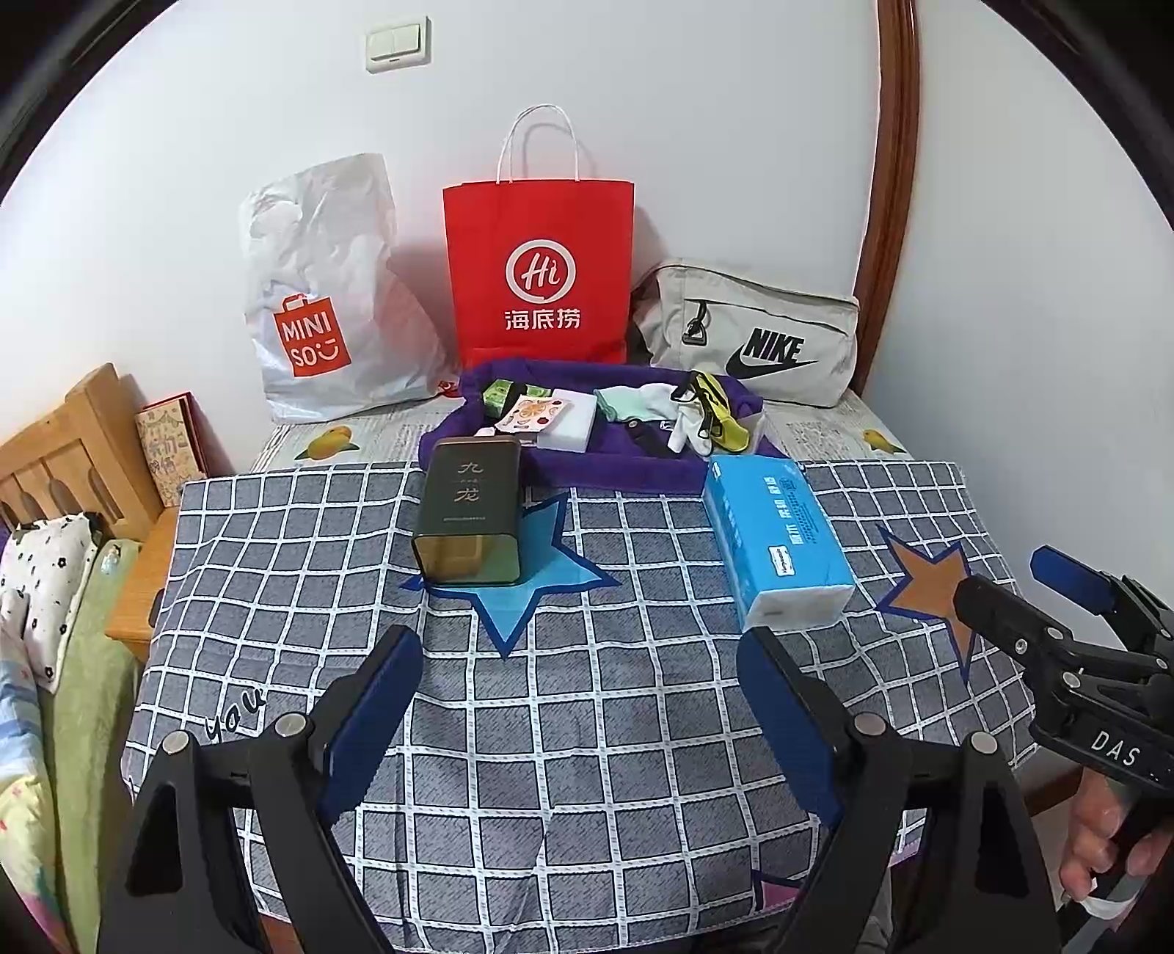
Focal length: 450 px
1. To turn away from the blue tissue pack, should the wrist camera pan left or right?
left
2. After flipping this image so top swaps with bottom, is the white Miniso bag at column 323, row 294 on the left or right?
left
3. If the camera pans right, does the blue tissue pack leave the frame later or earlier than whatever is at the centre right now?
later
